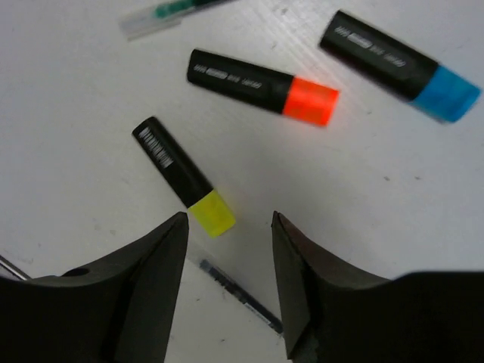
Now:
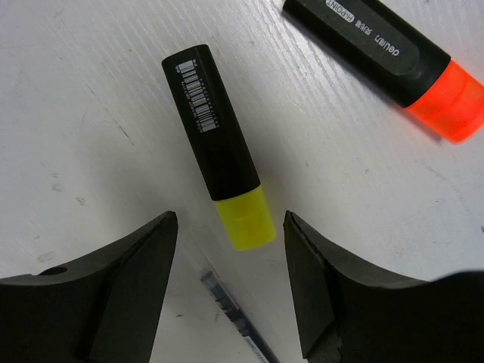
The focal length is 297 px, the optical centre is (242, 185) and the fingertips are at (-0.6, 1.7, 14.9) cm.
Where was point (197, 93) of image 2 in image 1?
[155, 145]
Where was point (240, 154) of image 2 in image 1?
[192, 174]
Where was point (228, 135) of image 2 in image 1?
[181, 165]
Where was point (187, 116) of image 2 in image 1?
[154, 161]
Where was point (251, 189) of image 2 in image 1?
[207, 193]
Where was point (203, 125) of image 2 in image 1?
[164, 164]
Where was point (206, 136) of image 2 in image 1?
[168, 169]
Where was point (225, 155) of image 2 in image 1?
[183, 177]
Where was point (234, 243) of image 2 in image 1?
[209, 233]
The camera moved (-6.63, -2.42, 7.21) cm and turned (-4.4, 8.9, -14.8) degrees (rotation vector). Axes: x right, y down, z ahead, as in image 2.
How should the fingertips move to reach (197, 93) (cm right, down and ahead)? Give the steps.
In image 1: (155, 145)
Lens distortion: small
With the camera's turn undone = (155, 145) rotated by (4.4, -8.9, 14.8) degrees = (118, 90)
Disparity in x = 118 - 197 = -79 px
Pixels from centre = 118 - 242 = -124 px
Depth = (focal length * move right - pixels from centre * move ahead) / disparity = (297 * (-6.63) - (-124) * 7.21) / (-79) = (-1969.11 - (-894.04)) / (-79) = -1075.07 / (-79) = 13.6 cm
Right of the camera = (x - centre x) * depth / focal length = (197 - 242) * 13.6 / 297 = -2.1 cm
Down from the camera = (y - centre y) * depth / focal length = (93 - 185) * 13.6 / 297 = -4.2 cm
Offset = (right, down, depth) - fingertips = (-2.1, -4.2, 13.6) - (-0.6, 1.7, 14.9) = (-1.5, -5.9, -1.3) cm
Between the fingers? no
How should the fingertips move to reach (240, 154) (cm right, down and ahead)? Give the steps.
In image 1: (192, 174)
Lens distortion: small
With the camera's turn undone = (192, 174) rotated by (4.4, -8.9, 14.8) degrees = (151, 131)
Disparity in x = 151 - 240 = -89 px
Pixels from centre = 151 - 242 = -91 px
Depth = (focal length * move right - pixels from centre * move ahead) / disparity = (297 * (-6.63) - (-91) * 7.21) / (-89) = (-1969.11 - (-656.11)) / (-89) = -1313 / (-89) = 14.8 cm
Right of the camera = (x - centre x) * depth / focal length = (240 - 242) * 14.8 / 297 = -0.1 cm
Down from the camera = (y - centre y) * depth / focal length = (154 - 185) * 14.8 / 297 = -1.5 cm
Offset = (right, down, depth) - fingertips = (-0.1, -1.5, 14.8) - (-0.6, 1.7, 14.9) = (0.5, -3.2, -0.1) cm
Between the fingers? no
